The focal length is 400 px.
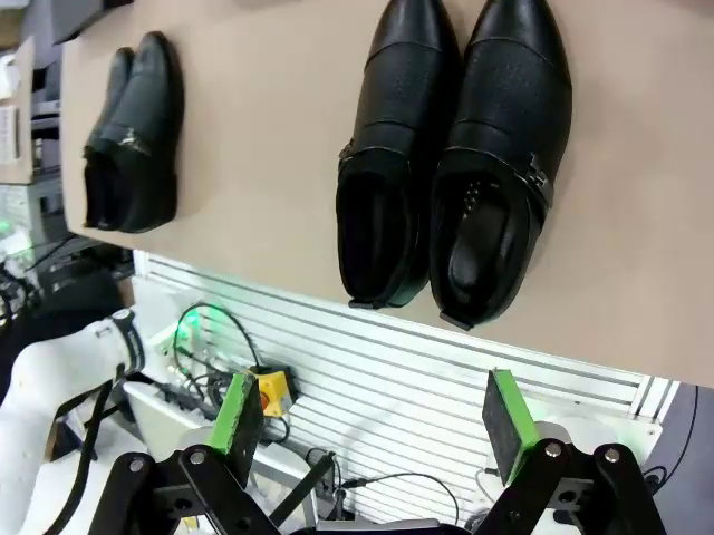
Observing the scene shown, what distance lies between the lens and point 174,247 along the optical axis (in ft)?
1.781

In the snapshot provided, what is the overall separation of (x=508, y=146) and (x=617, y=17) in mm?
170

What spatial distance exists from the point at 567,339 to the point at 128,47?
2.327 ft

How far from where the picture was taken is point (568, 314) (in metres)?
0.321

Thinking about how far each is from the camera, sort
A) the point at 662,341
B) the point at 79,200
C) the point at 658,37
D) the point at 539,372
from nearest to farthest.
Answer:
the point at 658,37 → the point at 662,341 → the point at 539,372 → the point at 79,200

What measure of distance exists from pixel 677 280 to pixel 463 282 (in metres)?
0.197

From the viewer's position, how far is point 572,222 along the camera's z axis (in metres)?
0.299

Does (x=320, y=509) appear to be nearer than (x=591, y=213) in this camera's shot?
No

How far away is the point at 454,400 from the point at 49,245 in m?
1.682

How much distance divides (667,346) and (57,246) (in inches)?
75.48

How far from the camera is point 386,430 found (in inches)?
24.71

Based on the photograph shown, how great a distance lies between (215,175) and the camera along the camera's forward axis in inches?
18.41

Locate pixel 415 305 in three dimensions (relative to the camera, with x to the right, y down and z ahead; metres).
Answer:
(0.056, 0.029, 0.389)

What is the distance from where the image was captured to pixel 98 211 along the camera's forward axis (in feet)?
1.539

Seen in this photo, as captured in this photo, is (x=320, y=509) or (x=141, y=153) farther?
(x=320, y=509)

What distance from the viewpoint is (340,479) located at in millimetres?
716

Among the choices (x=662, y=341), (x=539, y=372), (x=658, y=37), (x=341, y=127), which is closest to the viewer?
(x=658, y=37)

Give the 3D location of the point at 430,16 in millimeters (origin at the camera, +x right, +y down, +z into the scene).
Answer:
(57, -206, 269)

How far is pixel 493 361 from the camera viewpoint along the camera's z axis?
20.05 inches

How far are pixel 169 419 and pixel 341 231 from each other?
32.24 inches

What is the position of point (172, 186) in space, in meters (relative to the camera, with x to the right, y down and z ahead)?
(-0.251, -0.121, 0.497)

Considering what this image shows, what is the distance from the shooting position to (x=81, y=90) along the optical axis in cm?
58.5

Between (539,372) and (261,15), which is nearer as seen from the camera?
(261,15)
